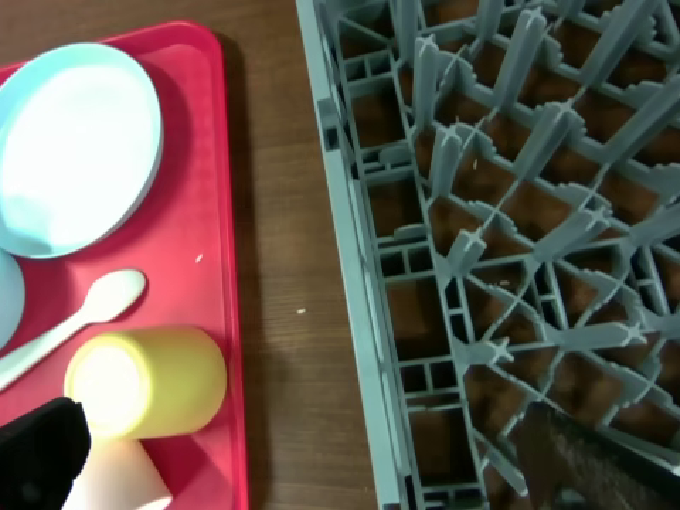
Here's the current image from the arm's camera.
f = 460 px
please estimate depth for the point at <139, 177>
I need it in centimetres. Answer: Roughly 35.0 centimetres.
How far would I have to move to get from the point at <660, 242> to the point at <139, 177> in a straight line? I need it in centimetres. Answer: Roughly 35.3 centimetres.
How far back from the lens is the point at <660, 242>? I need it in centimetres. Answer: Roughly 27.8 centimetres.
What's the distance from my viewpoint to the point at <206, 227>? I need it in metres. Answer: Roughly 0.337 metres.
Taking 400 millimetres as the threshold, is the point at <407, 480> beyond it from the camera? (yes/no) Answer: No.
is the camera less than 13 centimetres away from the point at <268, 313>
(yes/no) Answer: No.
